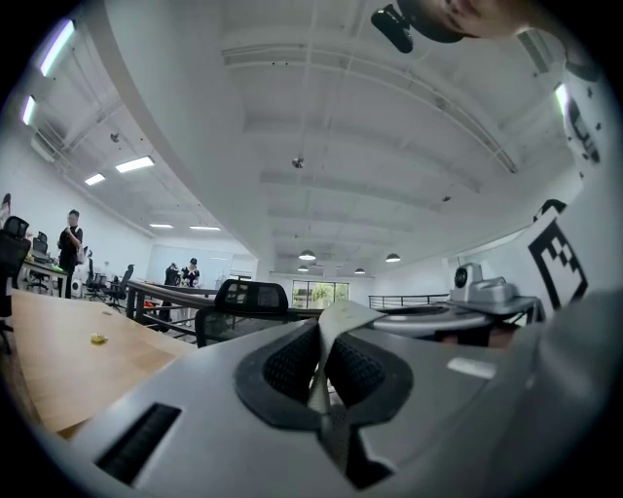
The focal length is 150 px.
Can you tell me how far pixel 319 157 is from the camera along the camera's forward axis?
8.535ft

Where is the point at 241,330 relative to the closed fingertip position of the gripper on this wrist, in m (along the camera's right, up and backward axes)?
(-0.356, -0.347, -0.504)

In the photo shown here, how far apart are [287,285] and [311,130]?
17.944 feet

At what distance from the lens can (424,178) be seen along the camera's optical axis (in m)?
2.737

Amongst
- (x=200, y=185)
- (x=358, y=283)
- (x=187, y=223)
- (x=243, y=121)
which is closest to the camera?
(x=200, y=185)

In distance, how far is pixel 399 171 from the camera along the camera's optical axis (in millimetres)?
2713

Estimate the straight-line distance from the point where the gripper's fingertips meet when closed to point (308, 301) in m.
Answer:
6.321

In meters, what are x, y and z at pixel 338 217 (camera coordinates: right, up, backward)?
(0.747, 0.938, -4.461)

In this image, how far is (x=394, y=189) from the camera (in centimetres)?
323.9

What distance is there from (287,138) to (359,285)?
623.4cm

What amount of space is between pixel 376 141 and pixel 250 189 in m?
2.666

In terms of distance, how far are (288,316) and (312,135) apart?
2702mm

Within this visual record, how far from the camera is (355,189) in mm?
3384

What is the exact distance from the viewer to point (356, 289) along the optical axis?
6.447 metres

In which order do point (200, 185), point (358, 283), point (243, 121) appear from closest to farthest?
1. point (200, 185)
2. point (243, 121)
3. point (358, 283)

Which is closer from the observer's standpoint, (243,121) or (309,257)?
(243,121)

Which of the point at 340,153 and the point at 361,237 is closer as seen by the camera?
the point at 340,153

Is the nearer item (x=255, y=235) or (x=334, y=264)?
(x=255, y=235)

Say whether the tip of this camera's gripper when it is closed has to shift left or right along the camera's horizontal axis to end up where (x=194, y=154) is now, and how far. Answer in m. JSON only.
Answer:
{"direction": "left", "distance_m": 1.340}

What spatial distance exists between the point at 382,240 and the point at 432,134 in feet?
13.956

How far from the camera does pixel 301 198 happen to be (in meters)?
3.792

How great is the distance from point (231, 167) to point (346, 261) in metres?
5.921

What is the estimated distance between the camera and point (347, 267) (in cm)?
677.8

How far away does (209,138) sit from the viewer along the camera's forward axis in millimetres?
1332

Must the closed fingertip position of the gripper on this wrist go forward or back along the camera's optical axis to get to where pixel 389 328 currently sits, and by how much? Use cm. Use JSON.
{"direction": "back", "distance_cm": 3.9}

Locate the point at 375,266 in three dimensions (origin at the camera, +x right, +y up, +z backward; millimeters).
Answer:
(2842, -860, -6520)

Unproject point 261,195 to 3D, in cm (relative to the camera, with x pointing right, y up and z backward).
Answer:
(-137.8, 135.3, -360.7)
